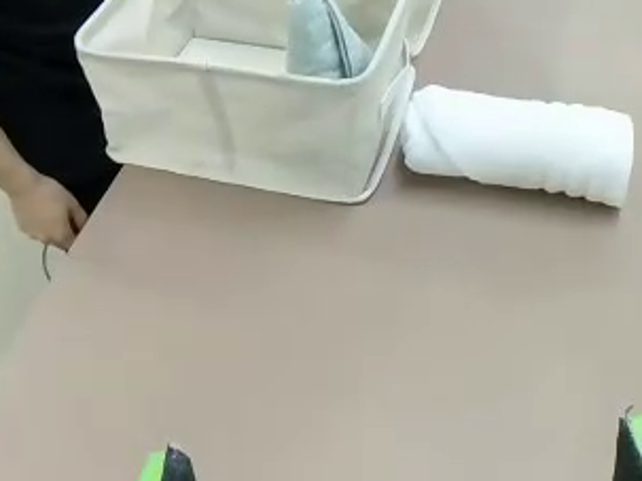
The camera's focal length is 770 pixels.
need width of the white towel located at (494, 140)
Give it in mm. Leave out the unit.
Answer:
78
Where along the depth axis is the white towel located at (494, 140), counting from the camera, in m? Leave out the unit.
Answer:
0.662
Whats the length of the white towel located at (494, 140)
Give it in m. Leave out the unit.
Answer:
0.204
